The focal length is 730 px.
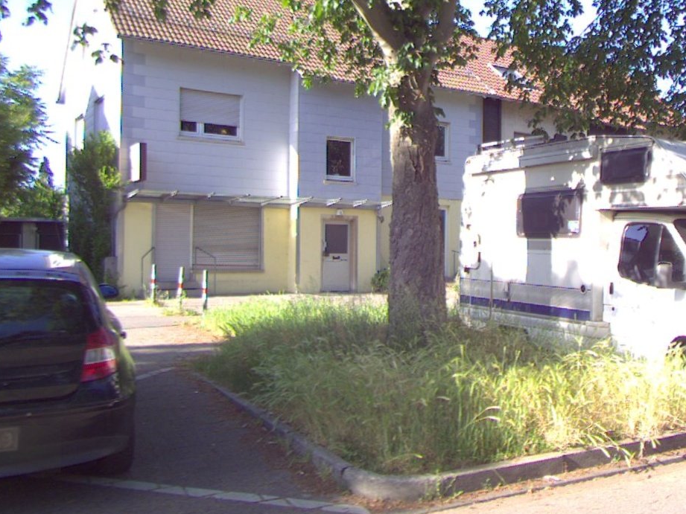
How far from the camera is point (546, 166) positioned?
8618 millimetres

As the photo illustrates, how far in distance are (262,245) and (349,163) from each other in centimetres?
359

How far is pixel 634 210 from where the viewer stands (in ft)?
25.1

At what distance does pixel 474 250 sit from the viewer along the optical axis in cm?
1005

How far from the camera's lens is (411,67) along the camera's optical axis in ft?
24.5

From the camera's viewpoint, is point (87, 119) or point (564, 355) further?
point (87, 119)

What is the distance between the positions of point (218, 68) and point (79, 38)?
12804mm

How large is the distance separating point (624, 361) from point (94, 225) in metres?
17.4

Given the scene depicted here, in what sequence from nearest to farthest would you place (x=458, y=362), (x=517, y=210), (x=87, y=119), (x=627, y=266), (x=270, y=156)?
(x=458, y=362)
(x=627, y=266)
(x=517, y=210)
(x=270, y=156)
(x=87, y=119)

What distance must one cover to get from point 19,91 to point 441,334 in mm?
24287

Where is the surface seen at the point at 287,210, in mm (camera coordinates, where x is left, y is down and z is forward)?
(1572, -1337, 22059)

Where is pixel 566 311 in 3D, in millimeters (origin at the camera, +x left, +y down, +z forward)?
(-2602, 607, 8301)

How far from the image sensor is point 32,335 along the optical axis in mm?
4484

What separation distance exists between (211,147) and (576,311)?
48.6 feet

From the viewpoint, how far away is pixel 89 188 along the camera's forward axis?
2038cm

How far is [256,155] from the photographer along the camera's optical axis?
2162 centimetres

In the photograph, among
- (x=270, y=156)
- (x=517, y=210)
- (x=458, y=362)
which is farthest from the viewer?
(x=270, y=156)

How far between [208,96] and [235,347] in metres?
14.1

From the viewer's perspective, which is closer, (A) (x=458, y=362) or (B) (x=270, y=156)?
(A) (x=458, y=362)

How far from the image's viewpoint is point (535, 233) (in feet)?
28.8

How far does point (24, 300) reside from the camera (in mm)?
4989

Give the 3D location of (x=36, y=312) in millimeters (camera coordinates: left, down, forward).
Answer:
(1946, 336, 5005)

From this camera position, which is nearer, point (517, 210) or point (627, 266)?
point (627, 266)
